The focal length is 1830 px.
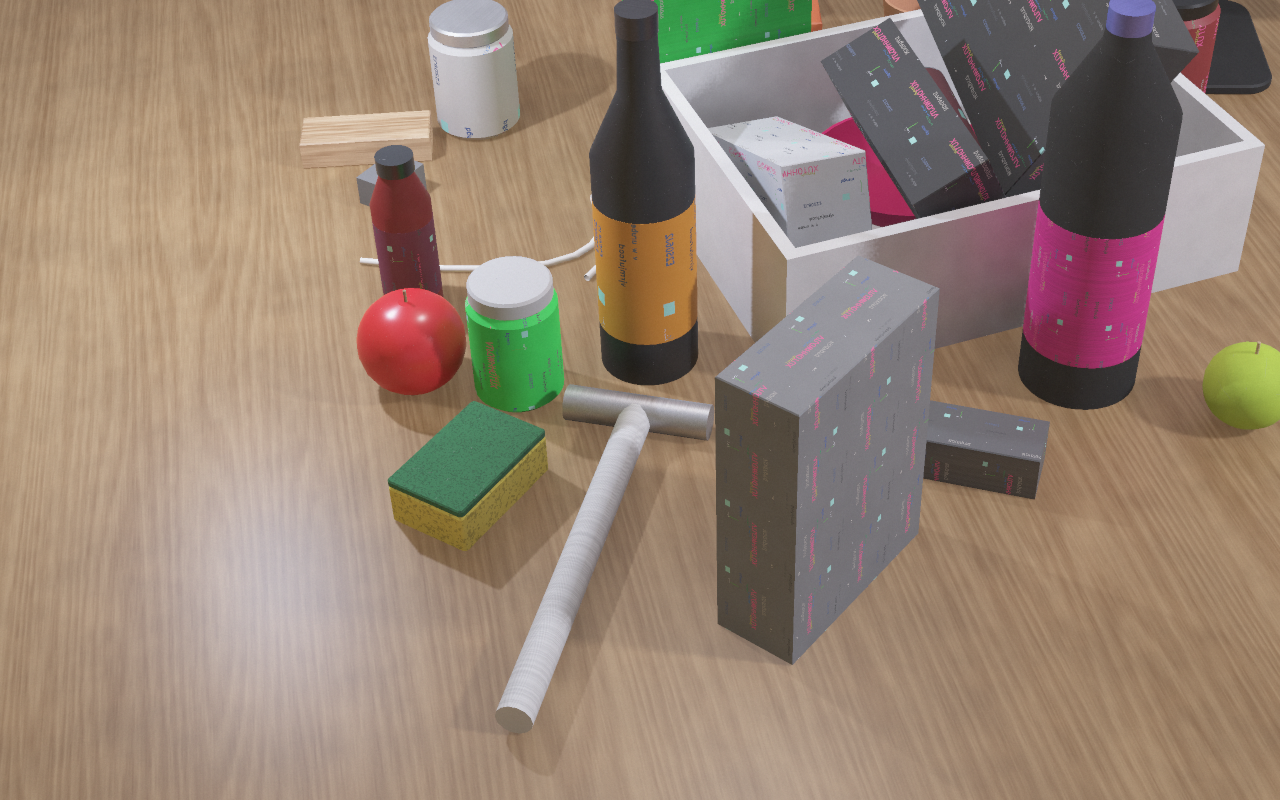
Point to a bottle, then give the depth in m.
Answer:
[644, 215], 1.307 m

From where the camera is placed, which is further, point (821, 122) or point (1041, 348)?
point (821, 122)

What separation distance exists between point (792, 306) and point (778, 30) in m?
0.330

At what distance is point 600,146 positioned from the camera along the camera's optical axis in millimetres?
1299

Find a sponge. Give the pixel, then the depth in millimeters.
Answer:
(468, 475), 1278 millimeters

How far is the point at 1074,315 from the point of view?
1317 millimetres

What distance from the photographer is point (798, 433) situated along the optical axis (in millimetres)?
1057

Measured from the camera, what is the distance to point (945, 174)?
4.438ft

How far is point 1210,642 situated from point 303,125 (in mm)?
923

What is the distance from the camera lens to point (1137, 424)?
1.354 meters

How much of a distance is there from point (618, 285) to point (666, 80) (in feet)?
0.822

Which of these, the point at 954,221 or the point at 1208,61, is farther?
the point at 1208,61

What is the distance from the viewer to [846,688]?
1169mm

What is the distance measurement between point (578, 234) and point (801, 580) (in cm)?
51.7

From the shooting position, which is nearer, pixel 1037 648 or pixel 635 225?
pixel 1037 648

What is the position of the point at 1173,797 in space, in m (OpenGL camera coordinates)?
(0.319, -0.238, -1.096)

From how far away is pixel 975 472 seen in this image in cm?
129.7

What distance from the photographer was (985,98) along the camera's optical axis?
56.44 inches

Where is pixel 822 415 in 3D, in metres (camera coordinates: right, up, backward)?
(0.107, -0.009, -1.073)
